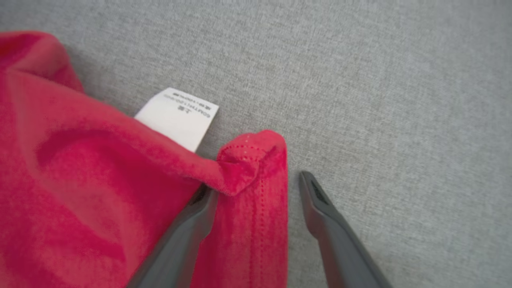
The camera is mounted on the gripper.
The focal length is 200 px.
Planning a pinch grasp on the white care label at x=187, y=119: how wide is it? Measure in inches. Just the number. 1.3
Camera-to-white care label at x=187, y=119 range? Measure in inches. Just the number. 3.6
